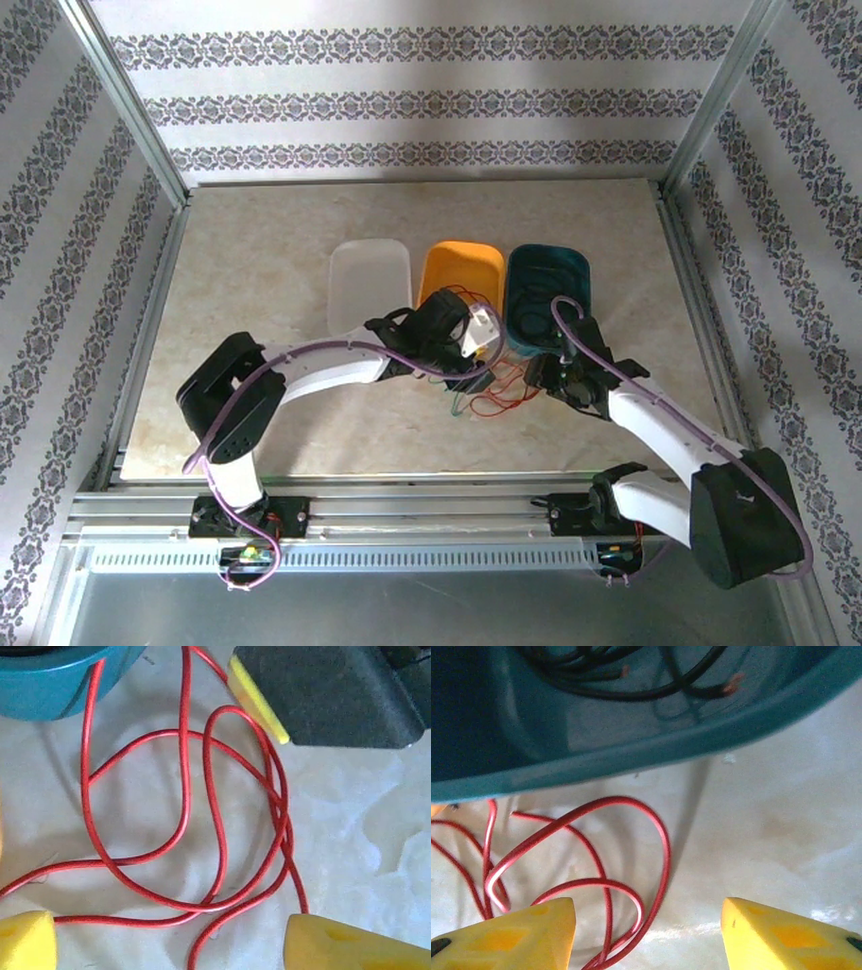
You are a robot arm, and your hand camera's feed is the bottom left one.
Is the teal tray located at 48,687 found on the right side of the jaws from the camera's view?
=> Nope
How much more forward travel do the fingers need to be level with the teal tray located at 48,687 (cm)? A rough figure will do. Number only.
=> 7
